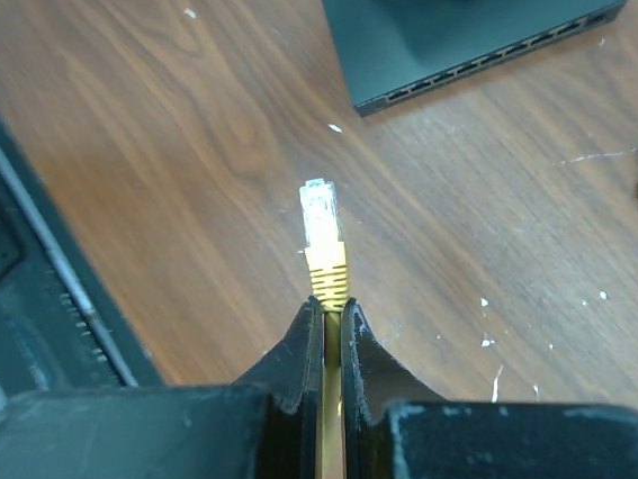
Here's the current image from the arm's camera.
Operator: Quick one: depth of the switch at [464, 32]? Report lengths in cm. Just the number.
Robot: 26.3
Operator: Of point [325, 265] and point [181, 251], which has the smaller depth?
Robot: point [325, 265]
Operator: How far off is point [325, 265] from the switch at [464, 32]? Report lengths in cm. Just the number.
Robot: 19.9
